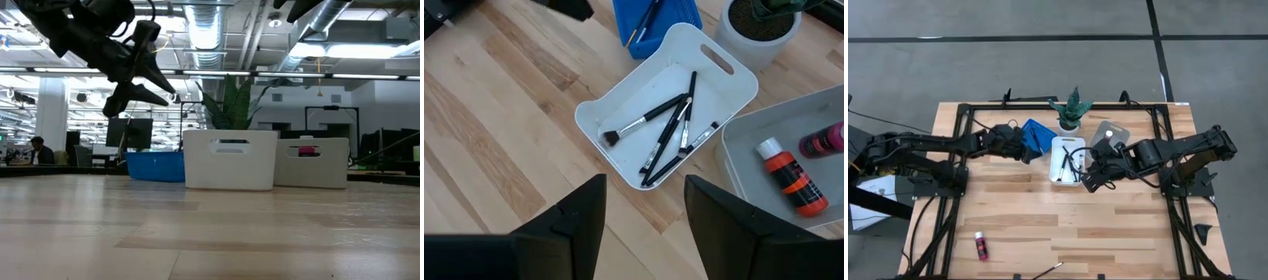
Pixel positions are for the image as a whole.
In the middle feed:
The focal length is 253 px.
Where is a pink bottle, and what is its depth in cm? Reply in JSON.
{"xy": [832, 140], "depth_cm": 27.6}
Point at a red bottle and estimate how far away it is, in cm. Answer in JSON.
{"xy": [789, 177], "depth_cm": 30.6}
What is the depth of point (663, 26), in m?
0.42
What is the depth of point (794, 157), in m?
0.34
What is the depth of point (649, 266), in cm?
33.1
